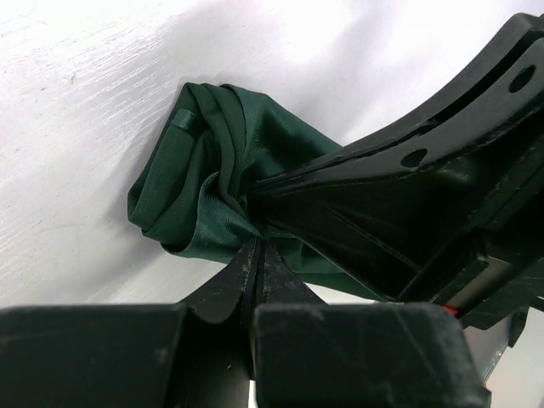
| the point at [205, 21] camera depth | 14.3 cm. |
| the point at [191, 119] depth (from camera) | 14.4 cm. |
| the point at [121, 108] z distance from camera | 13.2 cm. |
